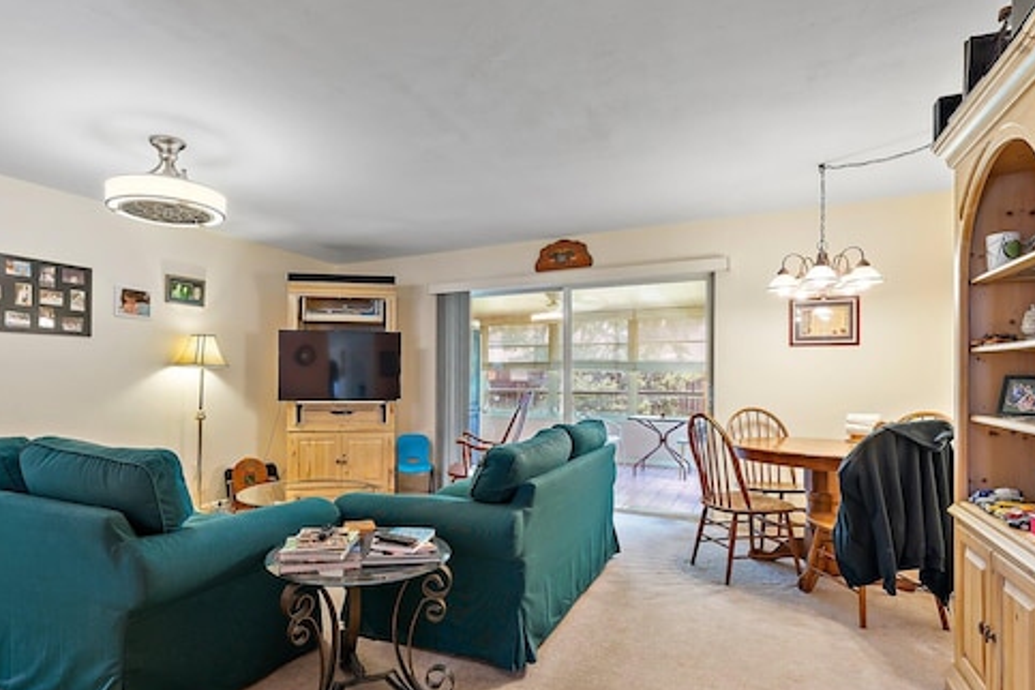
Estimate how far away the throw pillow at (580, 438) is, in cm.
313.8
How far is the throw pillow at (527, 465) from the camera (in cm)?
220.5
